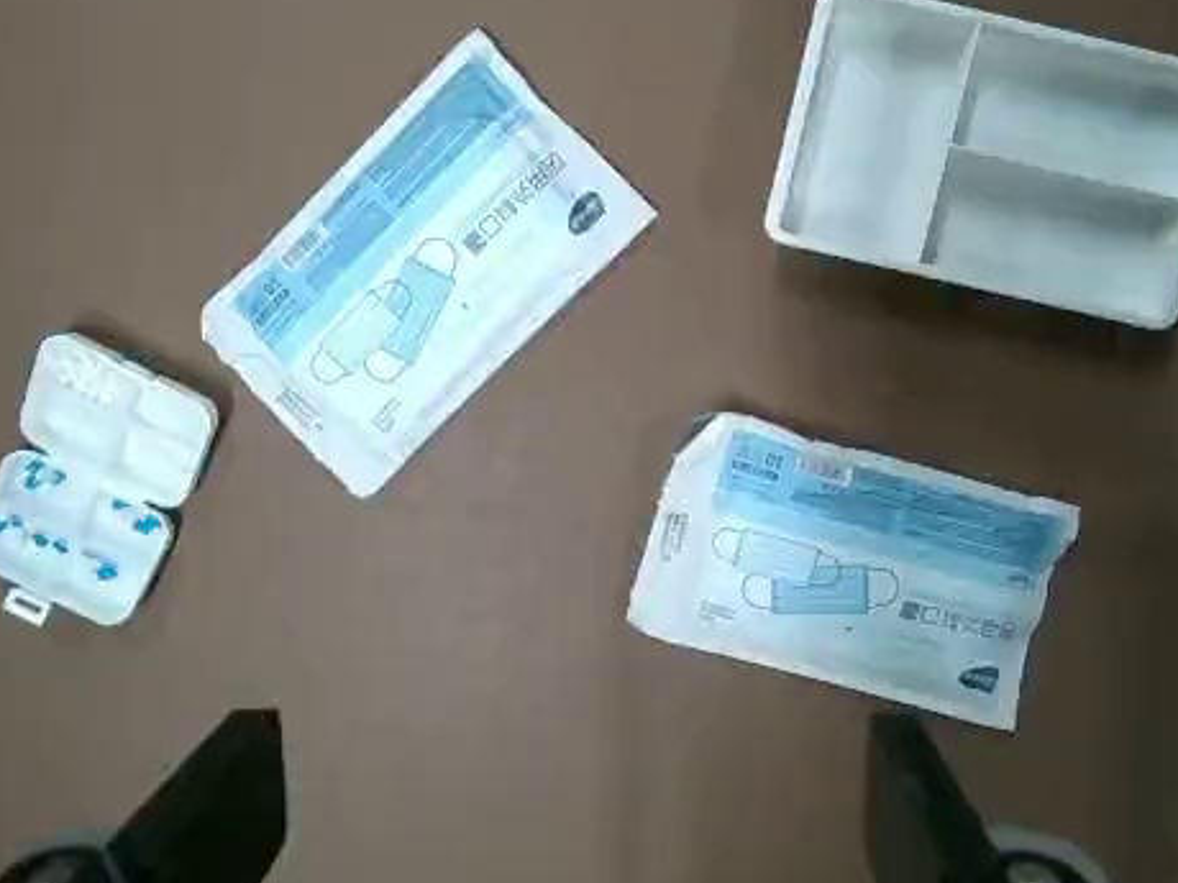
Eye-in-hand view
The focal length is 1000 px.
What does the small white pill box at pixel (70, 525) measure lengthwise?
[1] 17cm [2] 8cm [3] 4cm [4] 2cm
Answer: 1
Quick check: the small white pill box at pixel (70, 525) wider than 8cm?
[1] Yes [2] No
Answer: 1
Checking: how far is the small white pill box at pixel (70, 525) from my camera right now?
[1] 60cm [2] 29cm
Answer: 1
